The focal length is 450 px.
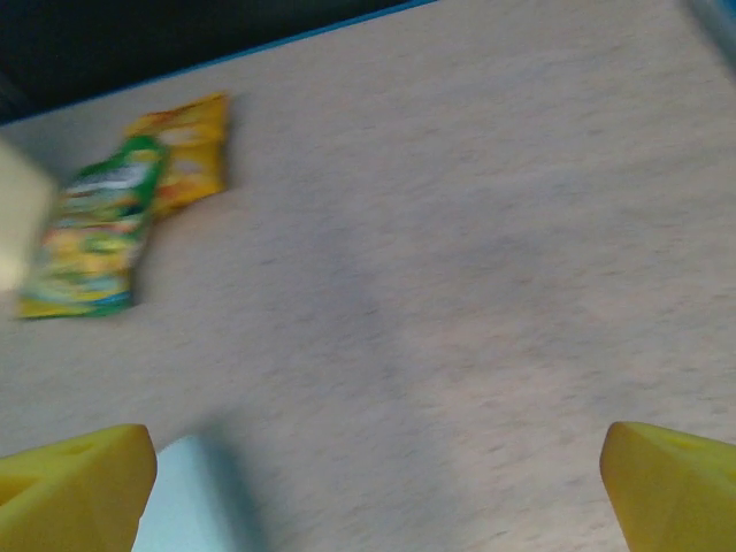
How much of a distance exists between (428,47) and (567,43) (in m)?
0.131

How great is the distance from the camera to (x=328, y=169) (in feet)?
1.338

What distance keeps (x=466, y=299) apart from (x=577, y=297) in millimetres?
75

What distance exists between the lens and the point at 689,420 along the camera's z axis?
0.260 meters

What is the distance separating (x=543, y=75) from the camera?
40.2 cm

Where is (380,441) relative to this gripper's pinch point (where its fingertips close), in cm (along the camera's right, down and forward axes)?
(0.5, 7.0, 20.0)

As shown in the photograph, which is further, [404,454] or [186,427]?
[186,427]

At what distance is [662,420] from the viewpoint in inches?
10.34

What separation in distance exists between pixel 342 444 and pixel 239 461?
0.241 feet

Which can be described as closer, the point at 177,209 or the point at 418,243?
the point at 418,243

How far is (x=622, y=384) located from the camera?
27.6cm

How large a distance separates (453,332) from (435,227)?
0.293 ft

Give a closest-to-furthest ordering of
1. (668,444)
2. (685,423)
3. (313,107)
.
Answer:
1. (668,444)
2. (685,423)
3. (313,107)

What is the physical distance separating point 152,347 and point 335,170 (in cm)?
21.6

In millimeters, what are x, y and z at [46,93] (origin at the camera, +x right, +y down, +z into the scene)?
(-405, -234, 558)

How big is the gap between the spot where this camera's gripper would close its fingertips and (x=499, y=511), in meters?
0.209

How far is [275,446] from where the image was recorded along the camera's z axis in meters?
0.306

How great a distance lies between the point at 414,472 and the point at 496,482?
4.9 cm

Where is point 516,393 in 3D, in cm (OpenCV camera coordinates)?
(9.4, 7.2, 28.7)

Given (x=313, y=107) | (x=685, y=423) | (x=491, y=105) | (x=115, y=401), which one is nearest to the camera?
(x=685, y=423)

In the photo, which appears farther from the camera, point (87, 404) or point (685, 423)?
point (87, 404)

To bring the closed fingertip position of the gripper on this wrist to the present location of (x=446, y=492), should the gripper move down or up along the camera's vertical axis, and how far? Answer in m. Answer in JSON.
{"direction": "down", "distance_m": 0.094}

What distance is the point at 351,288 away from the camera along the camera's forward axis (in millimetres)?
348

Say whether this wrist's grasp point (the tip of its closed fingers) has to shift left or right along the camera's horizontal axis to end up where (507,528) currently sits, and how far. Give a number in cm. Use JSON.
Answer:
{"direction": "right", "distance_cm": 7.8}

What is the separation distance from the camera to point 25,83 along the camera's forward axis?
1.784 feet

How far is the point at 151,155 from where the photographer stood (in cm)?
40.4

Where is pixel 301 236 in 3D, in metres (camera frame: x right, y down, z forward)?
(-0.057, -0.037, 0.381)
